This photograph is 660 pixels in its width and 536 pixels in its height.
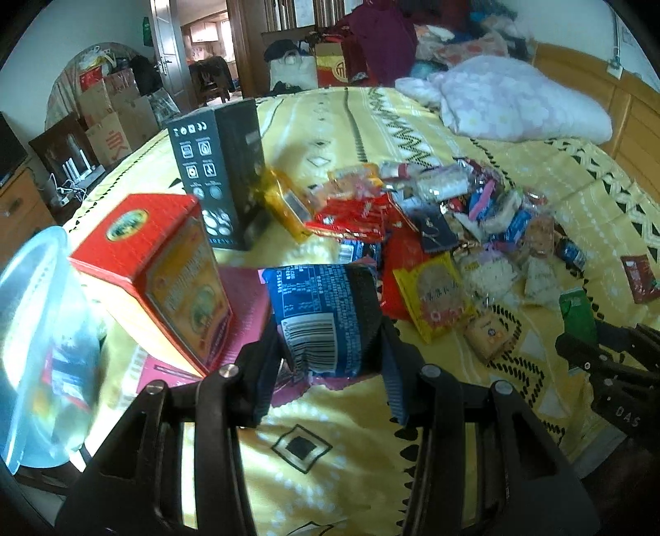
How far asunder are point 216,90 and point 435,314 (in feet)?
13.643

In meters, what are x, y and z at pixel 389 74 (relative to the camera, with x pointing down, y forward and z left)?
(-1.134, 1.183, -0.380)

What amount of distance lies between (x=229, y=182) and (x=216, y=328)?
16.0 cm

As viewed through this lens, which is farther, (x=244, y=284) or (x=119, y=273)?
(x=244, y=284)

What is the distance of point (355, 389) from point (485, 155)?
1.947 feet

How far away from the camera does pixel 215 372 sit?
0.074 m

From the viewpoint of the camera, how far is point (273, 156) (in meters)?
0.507

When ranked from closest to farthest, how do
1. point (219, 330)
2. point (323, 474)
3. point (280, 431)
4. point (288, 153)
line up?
point (323, 474) → point (280, 431) → point (219, 330) → point (288, 153)

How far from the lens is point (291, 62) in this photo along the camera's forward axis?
1282 mm

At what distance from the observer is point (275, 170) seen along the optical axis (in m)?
0.316

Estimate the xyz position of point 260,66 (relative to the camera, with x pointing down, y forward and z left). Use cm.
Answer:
(-148.6, 144.7, 49.7)

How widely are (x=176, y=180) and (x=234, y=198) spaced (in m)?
0.320

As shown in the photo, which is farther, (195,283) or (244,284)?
(244,284)

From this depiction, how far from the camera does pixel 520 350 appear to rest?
19.5 centimetres

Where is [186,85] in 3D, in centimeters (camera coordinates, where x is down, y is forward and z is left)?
(-182.1, 183.5, 144.1)

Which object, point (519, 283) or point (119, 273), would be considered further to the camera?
point (519, 283)

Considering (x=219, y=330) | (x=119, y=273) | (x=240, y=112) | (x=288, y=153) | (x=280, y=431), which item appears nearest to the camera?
(x=119, y=273)

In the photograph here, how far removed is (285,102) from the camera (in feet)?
2.720

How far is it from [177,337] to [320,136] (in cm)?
56.7

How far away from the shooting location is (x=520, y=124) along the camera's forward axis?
1.639 feet

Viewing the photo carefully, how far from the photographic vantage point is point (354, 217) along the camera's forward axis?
0.260 m

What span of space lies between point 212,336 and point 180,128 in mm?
219

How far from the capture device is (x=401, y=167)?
0.365m
